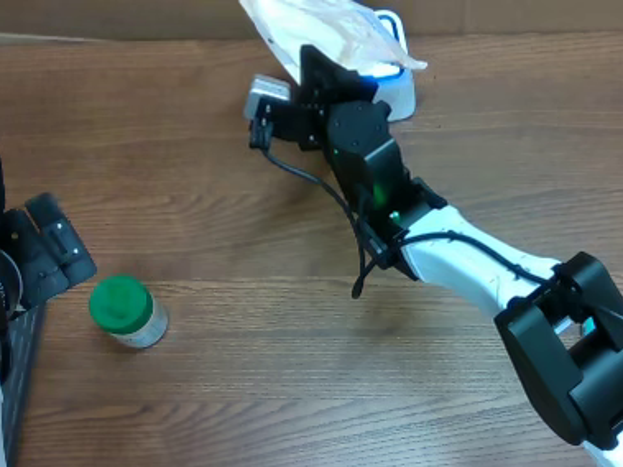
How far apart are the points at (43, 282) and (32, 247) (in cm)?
2.5
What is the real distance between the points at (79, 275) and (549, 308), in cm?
35.5
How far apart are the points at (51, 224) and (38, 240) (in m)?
0.025
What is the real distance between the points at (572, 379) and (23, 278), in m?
0.397
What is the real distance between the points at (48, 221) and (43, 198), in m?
0.017
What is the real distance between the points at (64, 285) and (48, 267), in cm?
1.7
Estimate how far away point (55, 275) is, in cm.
53.0
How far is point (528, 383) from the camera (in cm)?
58.9
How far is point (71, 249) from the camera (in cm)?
55.1
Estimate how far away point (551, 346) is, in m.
0.552
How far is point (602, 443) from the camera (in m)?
0.574
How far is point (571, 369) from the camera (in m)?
0.556
